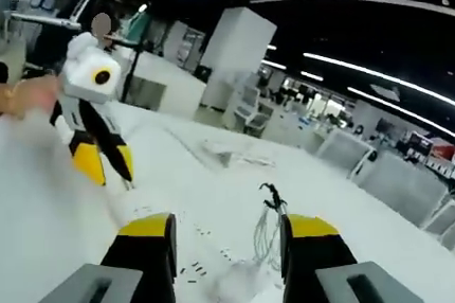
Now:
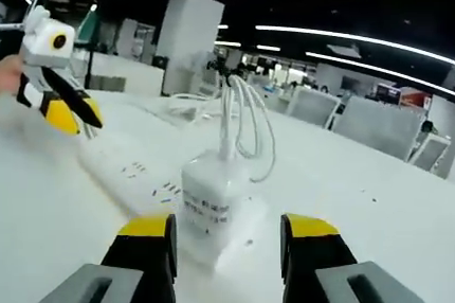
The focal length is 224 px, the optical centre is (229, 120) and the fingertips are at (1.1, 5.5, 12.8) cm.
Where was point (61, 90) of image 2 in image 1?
[96, 130]
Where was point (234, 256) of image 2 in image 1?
out of view
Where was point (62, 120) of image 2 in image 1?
[90, 165]
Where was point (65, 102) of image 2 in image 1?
[96, 145]
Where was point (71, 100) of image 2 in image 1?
[104, 142]
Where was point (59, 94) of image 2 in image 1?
[92, 136]
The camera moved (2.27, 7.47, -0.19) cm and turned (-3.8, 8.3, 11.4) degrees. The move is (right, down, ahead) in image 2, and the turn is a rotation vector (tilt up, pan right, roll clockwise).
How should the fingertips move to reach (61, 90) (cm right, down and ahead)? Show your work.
In image 1: (96, 130)
Lens distortion: too large to triangulate
Estimated depth ≈ 22.6 cm
Right of the camera ≈ -21.4 cm
Down from the camera ≈ -3.8 cm
From the fingertips = (right, down, depth) − fingertips = (-21.4, -3.8, 22.6) − (1.1, 5.5, 12.8) = (-22.5, -9.3, 9.8) cm
Is that point where the fingertips would close? no
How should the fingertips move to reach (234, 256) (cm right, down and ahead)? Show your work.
In image 1: out of view, so can't triangulate
Estimated depth ≈ 16.2 cm
Right of the camera ≈ 0.4 cm
Down from the camera ≈ 11.4 cm
From the fingertips = (right, down, depth) − fingertips = (0.4, 11.4, 16.2) − (1.1, 5.5, 12.8) = (-0.7, 5.9, 3.4) cm
Is that point where the fingertips would close? no
